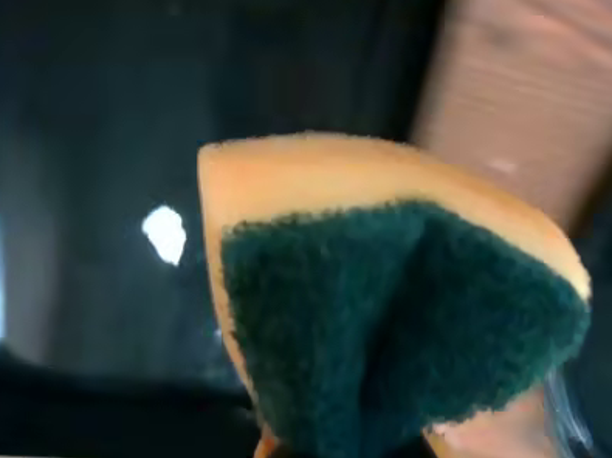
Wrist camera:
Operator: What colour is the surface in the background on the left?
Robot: black or very dark grey
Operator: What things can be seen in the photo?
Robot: a two-layered sponge, a dark shiny surface, a small white patch, a blurry pinkish-brown shape
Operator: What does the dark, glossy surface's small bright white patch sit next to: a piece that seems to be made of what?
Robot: It seems to be made of soft foam with a rough, fibrous scouring layer.
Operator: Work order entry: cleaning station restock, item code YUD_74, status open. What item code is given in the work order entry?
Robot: The item code is YUD_74.
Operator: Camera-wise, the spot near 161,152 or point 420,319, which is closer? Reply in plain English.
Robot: Point 420,319 is the nearer one.
